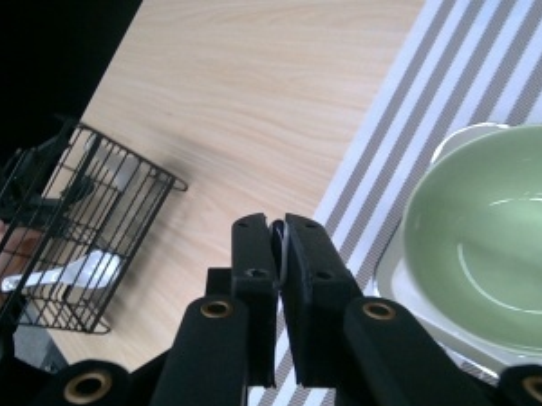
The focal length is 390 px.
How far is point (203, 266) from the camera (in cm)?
40.9
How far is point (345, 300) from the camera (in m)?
0.076
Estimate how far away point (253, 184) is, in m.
0.402
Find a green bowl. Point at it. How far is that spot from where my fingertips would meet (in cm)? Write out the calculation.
Where the fingertips would meet: at (265, 239), depth ~ 11.2 cm
Green bowl: at (521, 244), depth ~ 24.3 cm
Ahead = object depth - fingertip depth = 24.3 - 11.2 = 13.1 cm
Right of the fingertips ~ 17.0 cm
Down from the fingertips ~ 1.1 cm
Total distance = sqrt(ahead**2 + right**2 + down**2) = sqrt(13.1**2 + 17.0**2 + 1.1**2) = 21.5 cm
